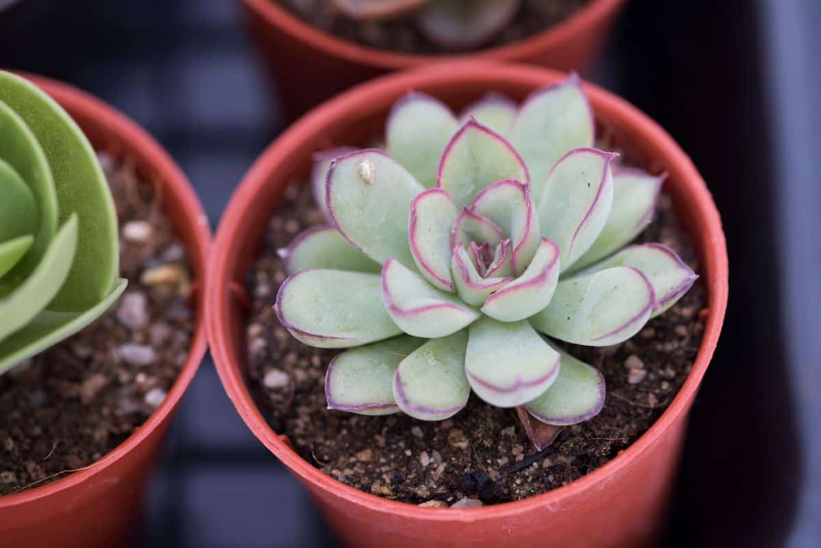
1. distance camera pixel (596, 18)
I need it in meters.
roughly 0.261 m
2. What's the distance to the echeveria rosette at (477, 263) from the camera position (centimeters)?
roughly 21.3 cm
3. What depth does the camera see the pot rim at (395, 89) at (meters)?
roughly 0.241 m
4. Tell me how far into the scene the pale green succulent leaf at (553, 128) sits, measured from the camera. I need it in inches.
roughly 8.8 in
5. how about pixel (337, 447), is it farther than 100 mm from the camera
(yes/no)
yes
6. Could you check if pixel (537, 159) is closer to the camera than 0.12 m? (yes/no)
no
